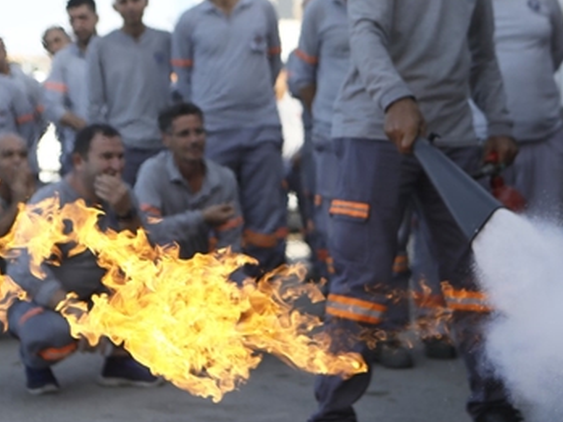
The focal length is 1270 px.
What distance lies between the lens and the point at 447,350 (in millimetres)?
7121

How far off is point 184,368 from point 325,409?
58 centimetres

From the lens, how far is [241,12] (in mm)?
8336

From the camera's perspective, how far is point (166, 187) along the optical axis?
703cm

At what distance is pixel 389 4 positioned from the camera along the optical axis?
4800mm

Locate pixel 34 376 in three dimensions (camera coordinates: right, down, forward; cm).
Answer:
(-122, 82, 642)

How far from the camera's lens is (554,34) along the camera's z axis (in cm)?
675

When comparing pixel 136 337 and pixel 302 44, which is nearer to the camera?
pixel 136 337

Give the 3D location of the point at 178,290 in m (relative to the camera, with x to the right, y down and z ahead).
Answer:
(-0.41, 0.32, 5.09)

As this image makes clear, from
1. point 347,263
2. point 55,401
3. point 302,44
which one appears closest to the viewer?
point 347,263

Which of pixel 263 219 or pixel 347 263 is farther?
pixel 263 219

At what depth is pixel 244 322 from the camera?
16.7ft

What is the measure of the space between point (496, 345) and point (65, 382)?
2852 millimetres

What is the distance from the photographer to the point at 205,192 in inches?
280

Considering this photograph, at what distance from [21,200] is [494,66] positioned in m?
3.37

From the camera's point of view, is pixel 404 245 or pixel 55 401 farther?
pixel 404 245

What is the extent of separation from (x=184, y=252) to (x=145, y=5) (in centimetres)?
279

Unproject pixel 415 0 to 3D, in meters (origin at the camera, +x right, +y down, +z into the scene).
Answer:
(0.52, -0.82, 4.90)

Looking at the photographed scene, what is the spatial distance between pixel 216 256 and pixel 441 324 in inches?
45.3

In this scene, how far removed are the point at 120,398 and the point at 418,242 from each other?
192 cm

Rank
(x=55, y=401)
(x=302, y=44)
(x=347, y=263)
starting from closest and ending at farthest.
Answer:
(x=347, y=263) → (x=55, y=401) → (x=302, y=44)

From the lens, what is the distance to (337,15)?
7.42 meters

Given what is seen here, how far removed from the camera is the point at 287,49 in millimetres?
30056
